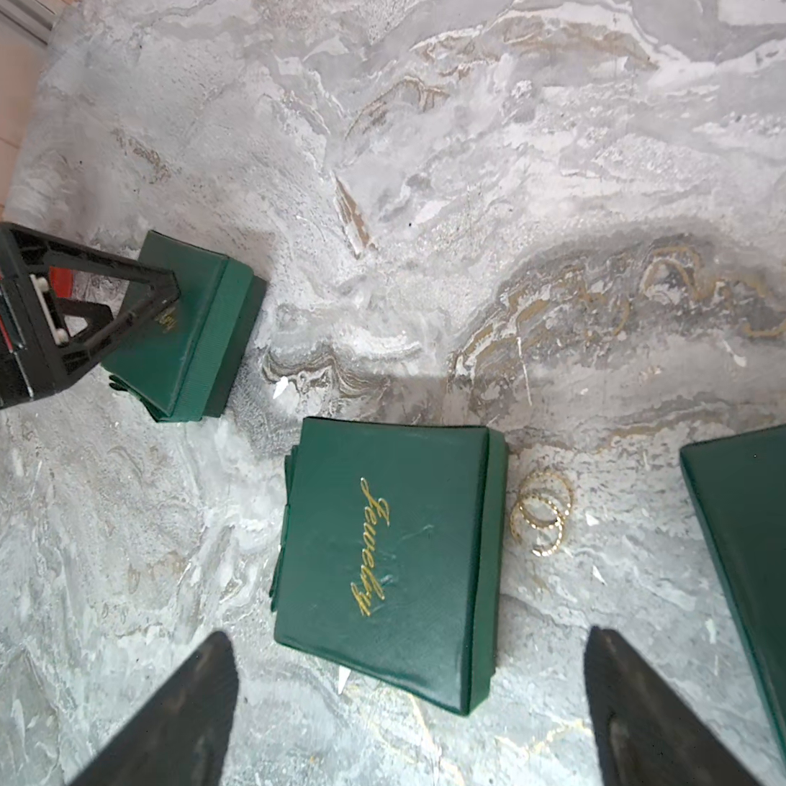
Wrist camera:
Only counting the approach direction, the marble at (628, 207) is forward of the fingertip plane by 13.6cm.
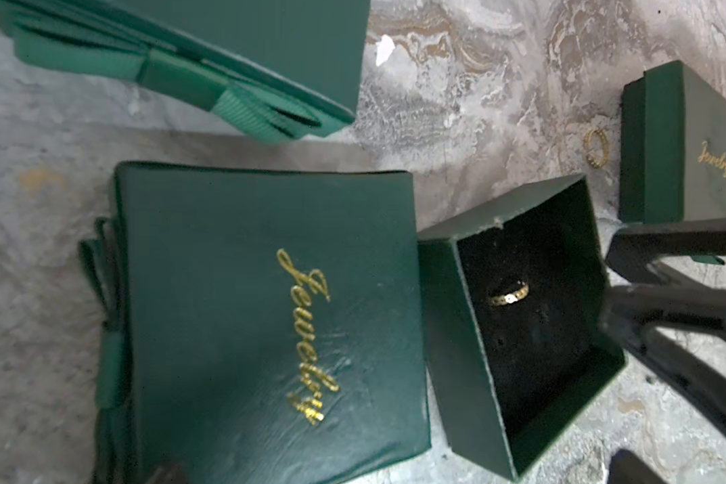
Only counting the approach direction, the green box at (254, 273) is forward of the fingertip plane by 3.4cm.
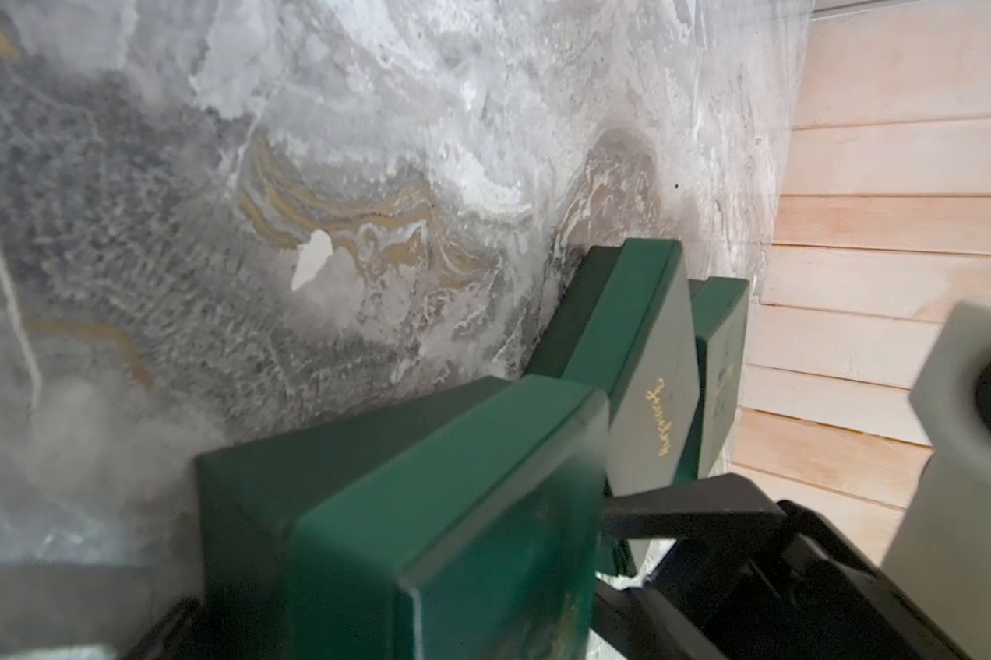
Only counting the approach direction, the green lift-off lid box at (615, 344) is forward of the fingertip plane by 8.1cm.
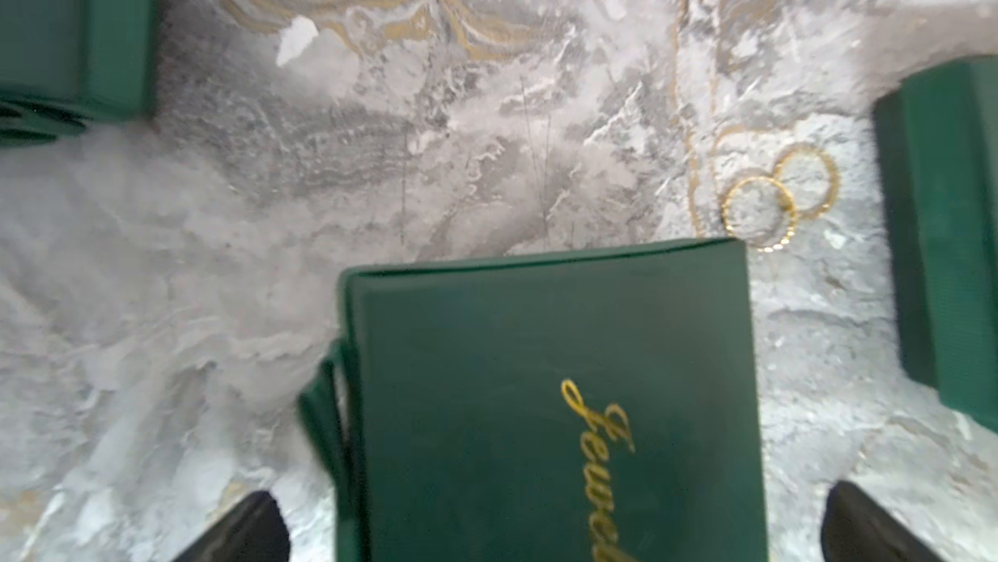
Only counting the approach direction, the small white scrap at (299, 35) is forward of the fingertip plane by 7.4cm.
